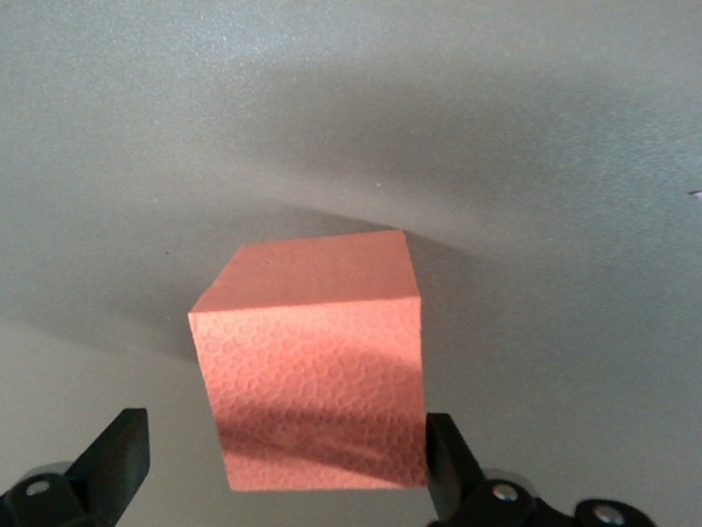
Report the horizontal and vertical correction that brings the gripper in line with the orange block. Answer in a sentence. For a straight-on approach to the orange block, shift the end effector 8 mm to the right and 49 mm up.
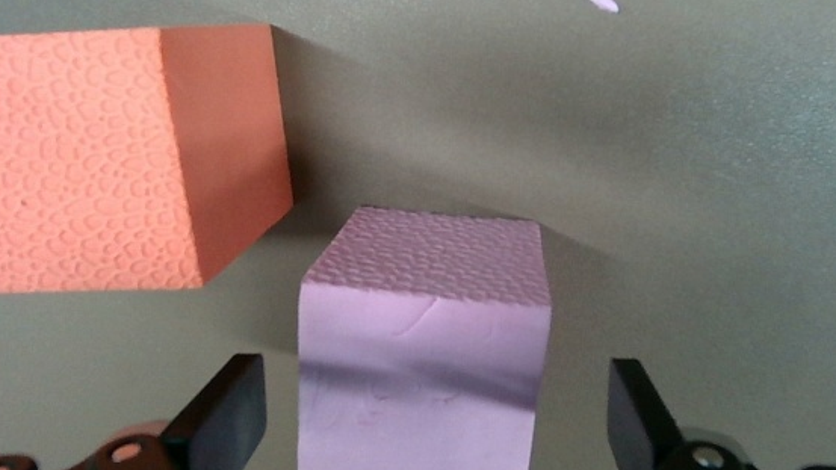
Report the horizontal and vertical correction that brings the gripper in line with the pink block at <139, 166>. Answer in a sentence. For a straight-on approach to the pink block at <139, 166>, shift the end effector 63 mm to the left and 65 mm up.
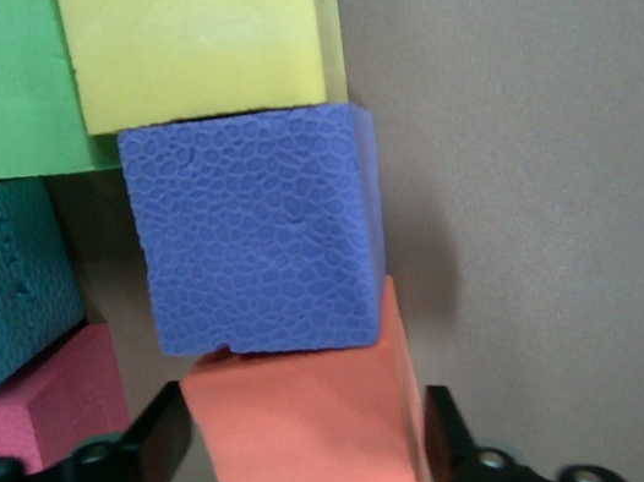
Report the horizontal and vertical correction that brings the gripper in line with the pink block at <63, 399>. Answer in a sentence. For a straight-on approach to the pink block at <63, 399>, shift the end effector 78 mm to the left and 11 mm up.
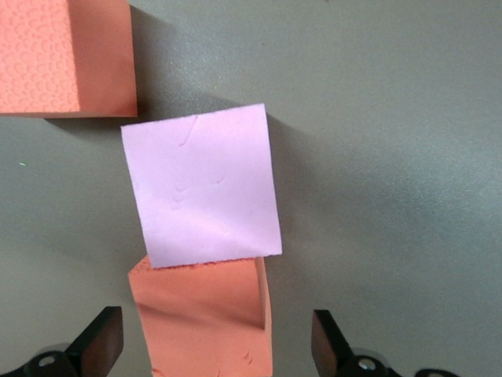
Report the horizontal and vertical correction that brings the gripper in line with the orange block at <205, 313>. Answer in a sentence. For a straight-on approach to the orange block at <205, 313>, shift the end effector 5 mm to the left and 13 mm up.
